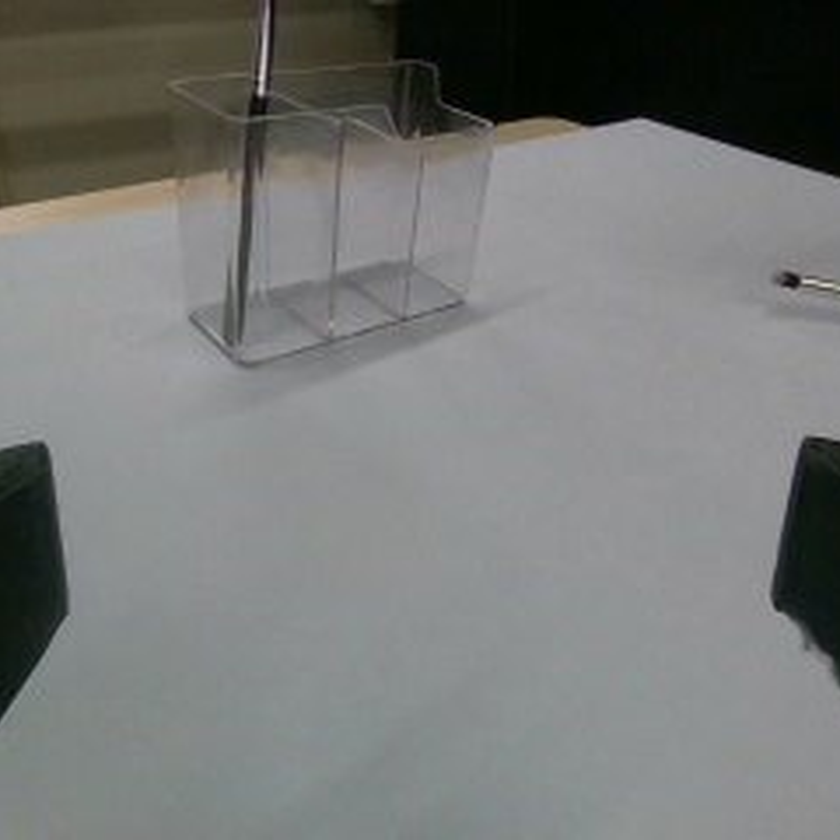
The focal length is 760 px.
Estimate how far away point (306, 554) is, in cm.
23.3
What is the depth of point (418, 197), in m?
0.317
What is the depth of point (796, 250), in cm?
45.3
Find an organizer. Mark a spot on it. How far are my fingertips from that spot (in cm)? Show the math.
Where the fingertips would meet: at (408, 470), depth ≈ 11.4 cm
Organizer: at (351, 173), depth ≈ 29.1 cm
Forward = object depth − fingertip depth = 29.1 − 11.4 = 17.7 cm
Right of the fingertips ≈ -0.7 cm
Down from the fingertips ≈ -10.2 cm
Total distance = √(forward² + right² + down²) = √(17.7² + (-0.7)² + (-10.2)²) = 20.4 cm
